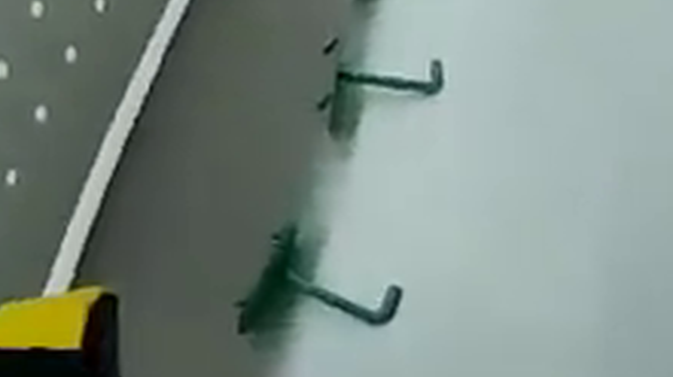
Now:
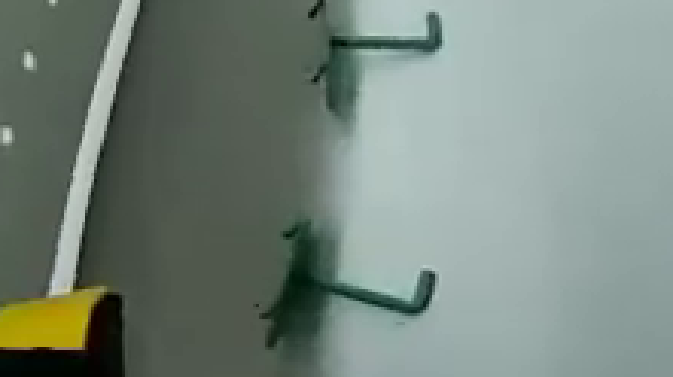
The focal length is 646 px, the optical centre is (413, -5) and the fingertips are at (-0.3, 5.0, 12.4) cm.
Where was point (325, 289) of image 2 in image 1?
[301, 290]
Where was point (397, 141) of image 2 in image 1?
[390, 169]
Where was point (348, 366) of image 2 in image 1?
[312, 362]
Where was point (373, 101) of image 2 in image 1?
[371, 132]
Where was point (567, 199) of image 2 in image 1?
[538, 237]
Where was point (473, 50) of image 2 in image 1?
[473, 95]
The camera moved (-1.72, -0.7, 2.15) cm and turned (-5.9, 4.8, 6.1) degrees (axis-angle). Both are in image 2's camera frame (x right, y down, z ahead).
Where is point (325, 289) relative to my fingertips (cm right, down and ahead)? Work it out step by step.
Same point in image 1: (301, 290)
Lens distortion: too large to triangulate
Depth: about 17.8 cm
Right of the camera: about -2.6 cm
Down from the camera: about 8.8 cm
Offset = (right, down, depth) - fingertips = (-2.6, 8.8, 17.8) - (-0.3, 5.0, 12.4) = (-2.3, 3.8, 5.4) cm
Between the fingers? no
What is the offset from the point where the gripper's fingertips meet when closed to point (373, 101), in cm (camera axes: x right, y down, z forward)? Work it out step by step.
Same point in image 1: (371, 132)
Lens distortion: small
With the camera's turn undone = (371, 132) rotated by (5.9, -4.8, -6.1) degrees = (329, 71)
Shift in x = 329 - 373 = -44 px
Pixels from centre = 329 - 413 = -84 px
Depth = (focal length * move right - pixels from centre * move ahead) / shift = (646 * (-1.72) - (-84) * 2.15) / (-44) = (-1111.12 - (-180.6)) / (-44) = -930.52 / (-44) = 21.1 cm
Right of the camera = (x - centre x) * depth / focal length = (373 - 413) * 21.1 / 646 = -1.3 cm
Down from the camera = (y - centre y) * depth / focal length = (101 - (-5)) * 21.1 / 646 = 3.5 cm
Offset = (right, down, depth) - fingertips = (-1.3, 3.5, 21.1) - (-0.3, 5.0, 12.4) = (-1.0, -1.5, 8.7) cm
Between the fingers? no
